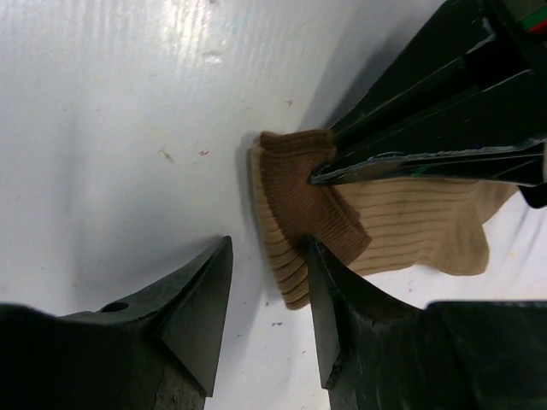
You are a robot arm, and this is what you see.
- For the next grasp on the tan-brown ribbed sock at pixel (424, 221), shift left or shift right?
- The answer is right.
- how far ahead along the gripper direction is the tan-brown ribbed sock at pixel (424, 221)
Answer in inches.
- That'd be 1.5 inches.
